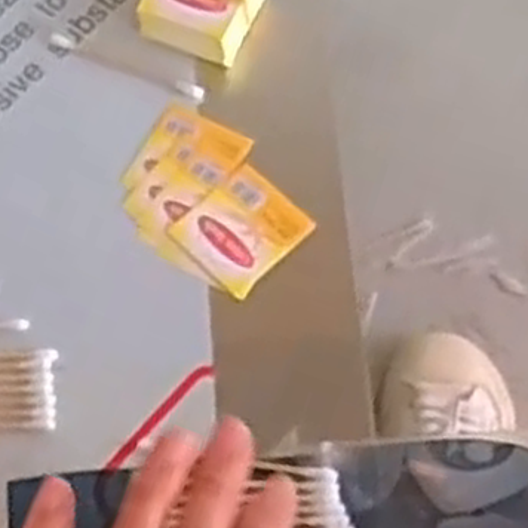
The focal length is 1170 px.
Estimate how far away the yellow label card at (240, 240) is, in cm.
46.0
